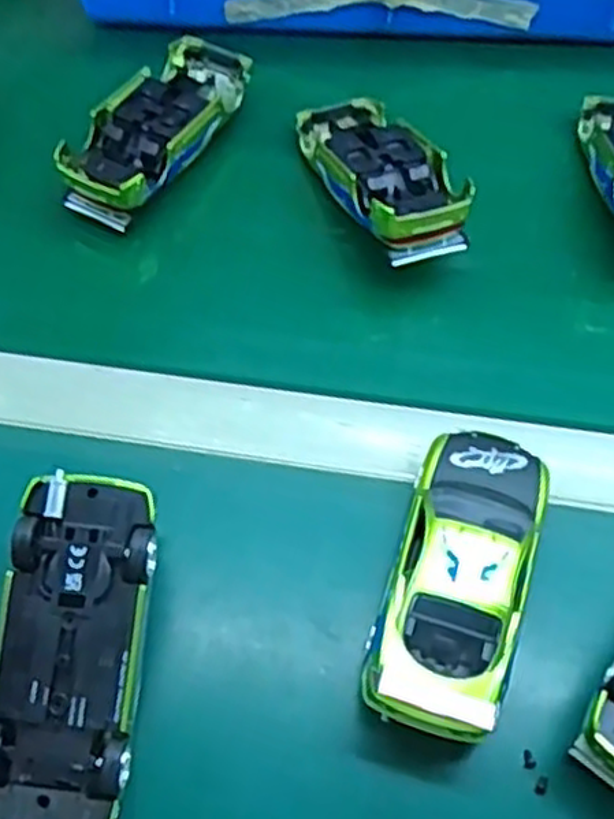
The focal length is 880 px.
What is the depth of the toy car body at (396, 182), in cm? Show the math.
Edges: (326, 105), (457, 253)
Physical size ≈ 10.5 cm
Size in the image = √((457 − 326)² + (253 − 105)²) = 198 px
Depth = focal length × physical size / size in the image = 880 × 10.5 / 198 = 46.7 cm
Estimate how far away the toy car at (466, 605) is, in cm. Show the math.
Edges: (504, 437), (416, 729)
Physical size ≈ 12.2 cm
Size in the image = √((504 − 416)² + (729 − 437)²) = 305 px
Depth = focal length × physical size / size in the image = 880 × 12.2 / 305 = 35.2 cm
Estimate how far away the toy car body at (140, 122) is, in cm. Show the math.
Edges: (228, 48), (70, 211)
Physical size ≈ 12.7 cm
Size in the image = √((228 − 70)² + (211 − 48)²) = 227 px
Depth = focal length × physical size / size in the image = 880 × 12.7 / 227 = 49.2 cm
